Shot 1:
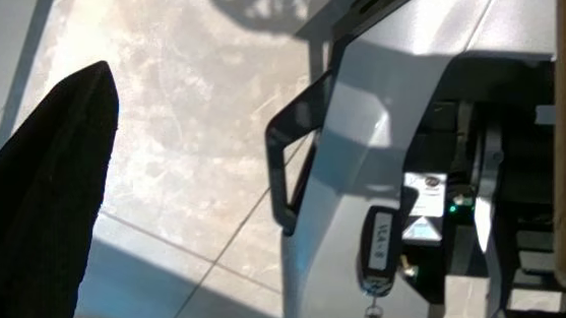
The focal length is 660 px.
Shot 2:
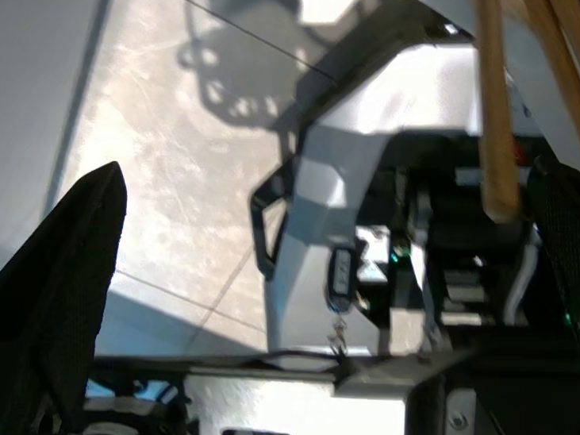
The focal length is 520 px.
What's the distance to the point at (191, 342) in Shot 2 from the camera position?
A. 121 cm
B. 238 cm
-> A
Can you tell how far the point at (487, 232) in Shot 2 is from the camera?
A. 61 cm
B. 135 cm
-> A
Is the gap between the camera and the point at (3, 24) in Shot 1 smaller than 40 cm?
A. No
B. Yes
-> A
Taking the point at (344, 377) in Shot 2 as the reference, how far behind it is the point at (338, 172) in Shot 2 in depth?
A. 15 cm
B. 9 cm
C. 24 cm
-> C
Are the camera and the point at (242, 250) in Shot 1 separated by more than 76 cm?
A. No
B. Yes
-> B
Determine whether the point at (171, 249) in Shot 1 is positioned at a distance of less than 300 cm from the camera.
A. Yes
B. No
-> A
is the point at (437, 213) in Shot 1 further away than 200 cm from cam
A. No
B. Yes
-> A
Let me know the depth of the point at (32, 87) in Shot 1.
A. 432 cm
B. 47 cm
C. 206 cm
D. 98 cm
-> D
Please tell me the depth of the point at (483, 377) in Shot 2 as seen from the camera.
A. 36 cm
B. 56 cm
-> A
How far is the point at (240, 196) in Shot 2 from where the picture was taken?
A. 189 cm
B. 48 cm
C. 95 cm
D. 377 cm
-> C
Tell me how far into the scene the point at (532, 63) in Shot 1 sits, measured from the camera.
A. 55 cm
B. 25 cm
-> A
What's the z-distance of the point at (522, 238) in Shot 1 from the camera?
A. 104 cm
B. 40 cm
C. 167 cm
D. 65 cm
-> D
